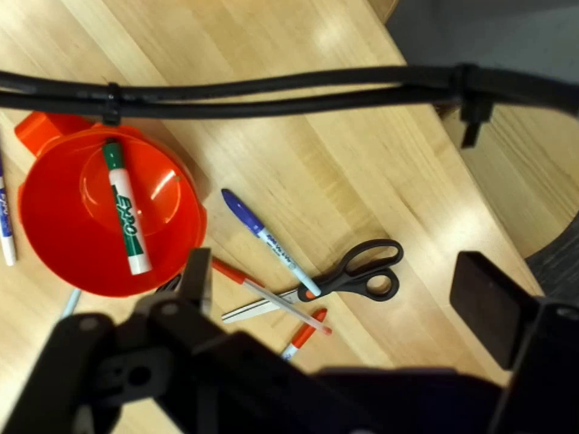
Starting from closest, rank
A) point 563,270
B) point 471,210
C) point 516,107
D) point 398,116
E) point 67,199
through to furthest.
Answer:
1. point 67,199
2. point 398,116
3. point 471,210
4. point 516,107
5. point 563,270

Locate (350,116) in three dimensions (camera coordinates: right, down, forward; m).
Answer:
(0.055, -0.092, 0.412)

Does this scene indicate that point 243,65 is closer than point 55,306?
Yes

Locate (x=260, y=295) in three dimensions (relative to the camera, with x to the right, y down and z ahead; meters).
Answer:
(-0.030, 0.080, 0.451)

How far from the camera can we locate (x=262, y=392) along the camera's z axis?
0.08 metres

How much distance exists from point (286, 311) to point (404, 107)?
23.7 centimetres

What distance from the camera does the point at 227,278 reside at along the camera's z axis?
45.5 cm

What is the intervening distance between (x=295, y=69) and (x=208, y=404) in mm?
343

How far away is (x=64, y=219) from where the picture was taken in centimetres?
37.7

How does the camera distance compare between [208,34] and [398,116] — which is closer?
[208,34]

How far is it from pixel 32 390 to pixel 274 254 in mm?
372

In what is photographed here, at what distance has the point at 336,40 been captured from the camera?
38.7cm

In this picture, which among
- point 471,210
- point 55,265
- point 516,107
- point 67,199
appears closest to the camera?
point 55,265

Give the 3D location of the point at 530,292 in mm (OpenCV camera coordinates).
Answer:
(259, 81, 501)

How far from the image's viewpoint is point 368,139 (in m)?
0.42

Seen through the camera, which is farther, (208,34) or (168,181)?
(168,181)

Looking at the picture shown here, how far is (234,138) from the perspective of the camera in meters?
0.41

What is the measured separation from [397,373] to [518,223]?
861mm

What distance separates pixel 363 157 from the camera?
0.43 m

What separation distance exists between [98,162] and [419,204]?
31.1 centimetres

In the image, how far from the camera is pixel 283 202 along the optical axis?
0.43 meters

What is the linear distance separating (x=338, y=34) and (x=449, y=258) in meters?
0.25

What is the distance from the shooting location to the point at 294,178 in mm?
426
